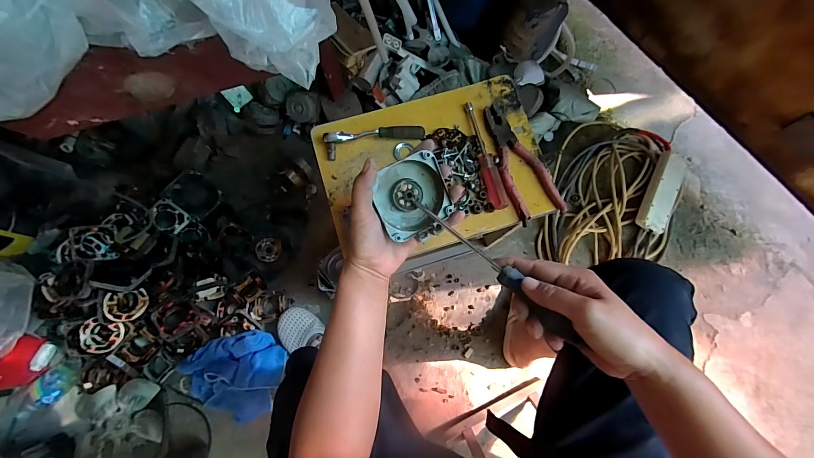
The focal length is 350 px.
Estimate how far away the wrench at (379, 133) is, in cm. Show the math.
Edges: (326, 150), (424, 128)
True span parallel to the image plane ≈ 15.1 cm
Apparent span = √((424 - 326)² + (150 - 128)²) = 100 px
Depth = focal length · true span / apparent span = 350 · 15.1 / 100 = 52.9 cm
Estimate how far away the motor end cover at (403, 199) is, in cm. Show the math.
Edges: (396, 161), (428, 235)
True span parallel to the image plane ≈ 9.0 cm
Apparent span = √((428 - 396)² + (235 - 161)²) = 81 px
Depth = focal length · true span / apparent span = 350 · 9.0 / 81 = 38.9 cm
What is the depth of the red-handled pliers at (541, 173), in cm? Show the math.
Edges: (487, 106), (567, 210)
True span parallel to the image plane ≈ 19.8 cm
Apparent span = √((567 - 487)² + (210 - 106)²) = 131 px
Depth = focal length · true span / apparent span = 350 · 19.8 / 131 = 52.9 cm
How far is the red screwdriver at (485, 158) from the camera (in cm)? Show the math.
Edges: (465, 103), (500, 210)
True span parallel to the image plane ≈ 17.1 cm
Apparent span = √((500 - 465)² + (210 - 103)²) = 113 px
Depth = focal length · true span / apparent span = 350 · 17.1 / 113 = 53.0 cm
